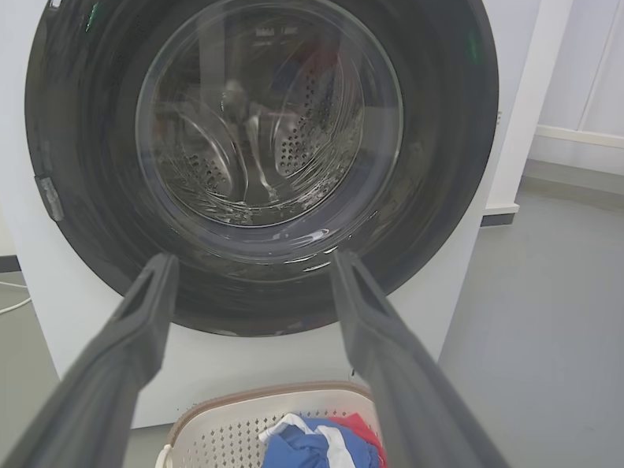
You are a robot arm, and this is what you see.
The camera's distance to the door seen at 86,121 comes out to 36 cm.
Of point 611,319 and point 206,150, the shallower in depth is point 206,150.
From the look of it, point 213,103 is 43 cm from the camera.
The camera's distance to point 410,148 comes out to 47 cm.
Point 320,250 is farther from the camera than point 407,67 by 10 cm.
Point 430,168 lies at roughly 47 cm from the camera.
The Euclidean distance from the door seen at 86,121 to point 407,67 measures 33 cm.
